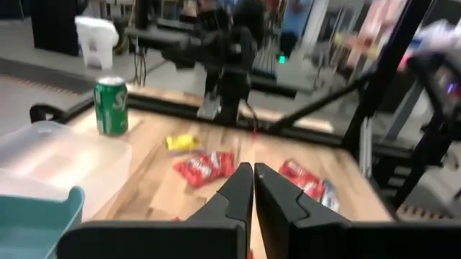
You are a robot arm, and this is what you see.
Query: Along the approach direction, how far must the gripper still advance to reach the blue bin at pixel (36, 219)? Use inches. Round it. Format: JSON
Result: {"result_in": 6}
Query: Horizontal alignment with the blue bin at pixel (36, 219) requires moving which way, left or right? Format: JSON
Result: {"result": "left"}
